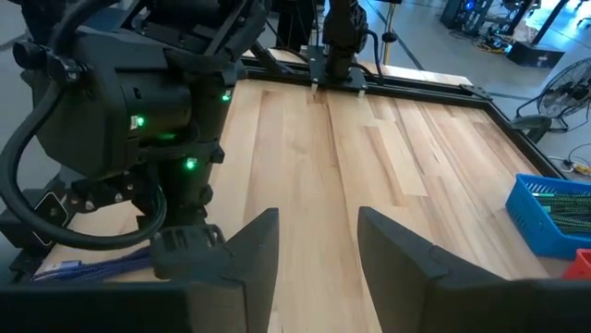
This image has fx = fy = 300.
(1) If we only count the gripper's forward direction, how far is the blue basket located at (550, 243) from the fingertips in metres? Round it. Number only.
Solution: 0.22
(2) With respect to the gripper, is the blue basket located at (550, 243) located on the left or on the right?
Solution: right
(3) Which way, up or down in its own camera frame, should the end effector shift to point directly at the blue basket located at (550, 243)?
Solution: down
